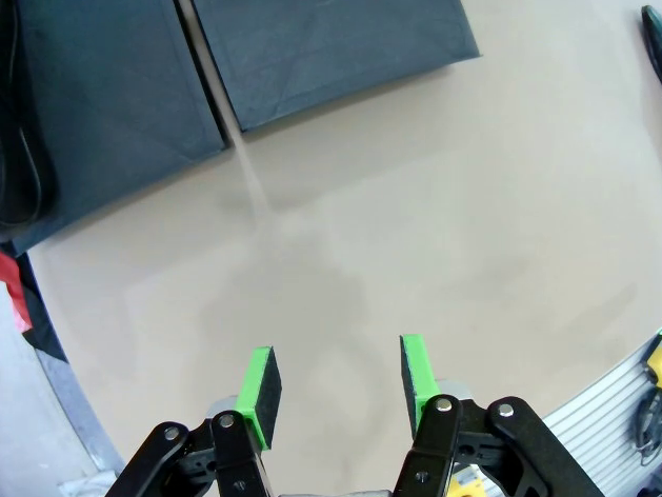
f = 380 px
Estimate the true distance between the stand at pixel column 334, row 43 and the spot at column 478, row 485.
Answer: 600 mm.
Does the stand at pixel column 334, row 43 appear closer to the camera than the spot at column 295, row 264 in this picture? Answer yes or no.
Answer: Yes.
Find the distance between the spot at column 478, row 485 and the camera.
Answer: 472 mm.
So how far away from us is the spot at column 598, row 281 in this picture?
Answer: 379 mm.
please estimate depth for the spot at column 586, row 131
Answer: 370 mm.
